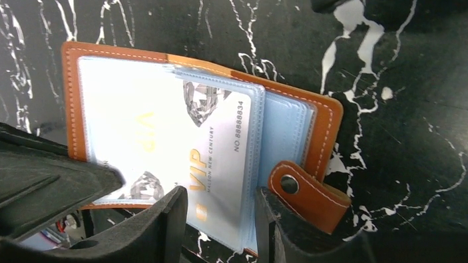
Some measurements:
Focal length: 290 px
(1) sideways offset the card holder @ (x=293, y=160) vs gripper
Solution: 1.4 inches right
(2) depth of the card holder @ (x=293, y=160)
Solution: approx. 5.3 inches
